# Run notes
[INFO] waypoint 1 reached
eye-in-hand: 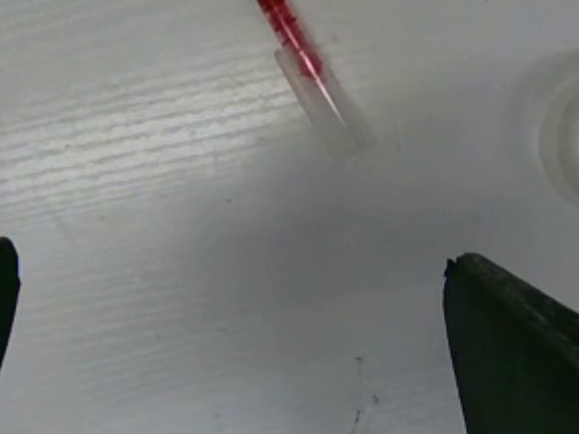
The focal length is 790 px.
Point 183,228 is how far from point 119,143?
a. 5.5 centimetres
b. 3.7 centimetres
b

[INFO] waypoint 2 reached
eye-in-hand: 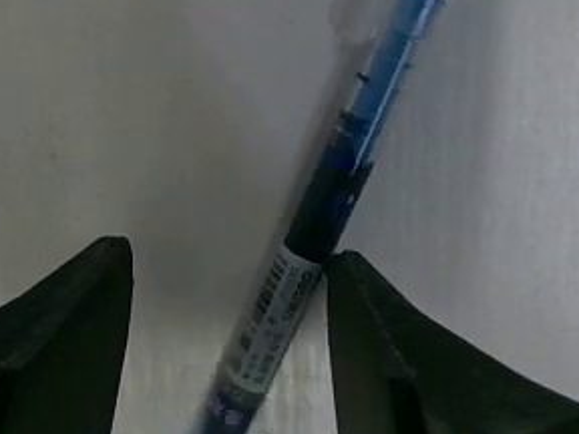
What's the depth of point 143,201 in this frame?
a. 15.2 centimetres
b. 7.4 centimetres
a

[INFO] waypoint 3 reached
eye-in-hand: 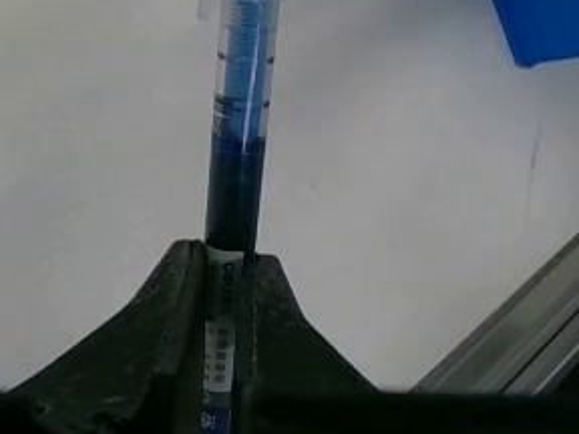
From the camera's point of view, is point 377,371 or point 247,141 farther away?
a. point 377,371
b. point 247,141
a

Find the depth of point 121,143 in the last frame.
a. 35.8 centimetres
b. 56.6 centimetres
a

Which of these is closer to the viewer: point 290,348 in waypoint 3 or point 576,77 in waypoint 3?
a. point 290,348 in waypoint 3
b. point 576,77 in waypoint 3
a

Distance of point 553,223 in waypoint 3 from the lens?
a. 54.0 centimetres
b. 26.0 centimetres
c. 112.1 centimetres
a

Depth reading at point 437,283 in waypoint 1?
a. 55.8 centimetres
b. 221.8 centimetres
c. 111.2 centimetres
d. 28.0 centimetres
d

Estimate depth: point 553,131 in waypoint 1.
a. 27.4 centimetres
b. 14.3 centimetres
a

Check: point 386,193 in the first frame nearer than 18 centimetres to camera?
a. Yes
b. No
b

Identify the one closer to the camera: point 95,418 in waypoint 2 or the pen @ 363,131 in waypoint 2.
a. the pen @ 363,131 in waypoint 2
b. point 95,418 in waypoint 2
b

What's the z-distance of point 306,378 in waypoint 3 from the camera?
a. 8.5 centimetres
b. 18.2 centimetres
a

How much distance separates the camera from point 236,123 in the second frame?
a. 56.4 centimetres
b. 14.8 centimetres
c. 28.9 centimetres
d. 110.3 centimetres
b

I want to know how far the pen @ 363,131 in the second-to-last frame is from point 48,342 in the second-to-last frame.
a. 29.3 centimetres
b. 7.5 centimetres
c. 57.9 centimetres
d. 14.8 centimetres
b

